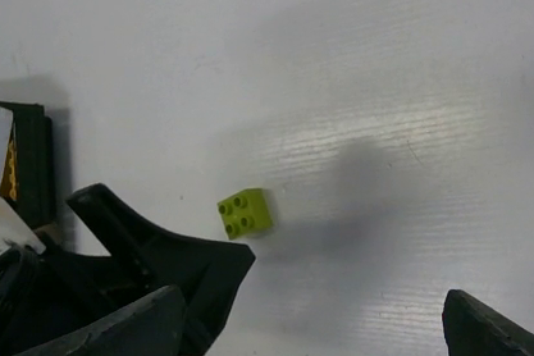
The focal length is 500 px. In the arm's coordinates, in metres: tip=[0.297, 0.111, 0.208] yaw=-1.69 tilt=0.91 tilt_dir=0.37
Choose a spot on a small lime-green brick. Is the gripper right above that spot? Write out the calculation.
Small lime-green brick: pixel (243, 211)
Spot straight below the gripper: (482, 239)
Error right in the picture ≈ -0.174 m
Error up in the picture ≈ 0.013 m
Picture right, in the arm's axes = (cos(yaw), sin(yaw)) = (cos(-1.69), sin(-1.69)) = (-0.119, -0.993)
Picture up, in the arm's axes = (-sin(yaw), cos(yaw)) = (0.993, -0.119)
Move = error right × picture right + error up × picture up = -0.174 × (-0.119, -0.993) + 0.013 × (0.993, -0.119) = (0.034, 0.171) m
New position = tip + move = (0.297, 0.111) + (0.034, 0.171) = (0.331, 0.282) m
Length of the move = √(0.034² + 0.171²) = 0.174 m
Lined up (within 0.02 m)? 0.174 ≥ 0.02, so no
